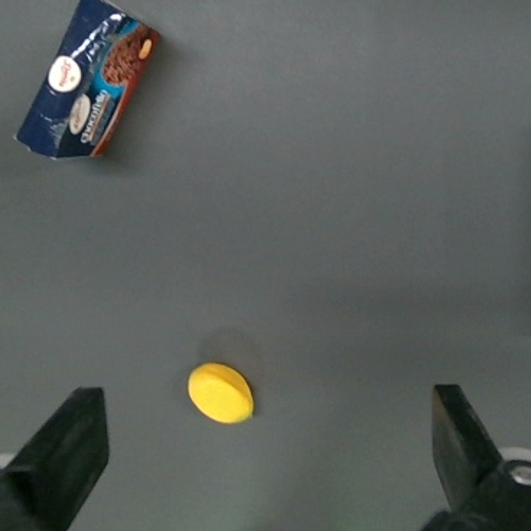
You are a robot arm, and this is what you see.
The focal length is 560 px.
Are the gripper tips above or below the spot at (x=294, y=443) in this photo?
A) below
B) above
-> B) above
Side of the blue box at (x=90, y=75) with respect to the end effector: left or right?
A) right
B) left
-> B) left
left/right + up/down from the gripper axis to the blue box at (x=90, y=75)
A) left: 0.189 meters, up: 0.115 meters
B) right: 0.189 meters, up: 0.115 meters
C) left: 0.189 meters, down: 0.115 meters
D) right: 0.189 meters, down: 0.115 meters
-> A) left: 0.189 meters, up: 0.115 meters
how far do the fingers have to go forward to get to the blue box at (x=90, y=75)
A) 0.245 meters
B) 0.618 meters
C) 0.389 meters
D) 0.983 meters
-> C) 0.389 meters
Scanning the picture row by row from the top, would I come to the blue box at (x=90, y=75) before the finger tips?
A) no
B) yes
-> B) yes
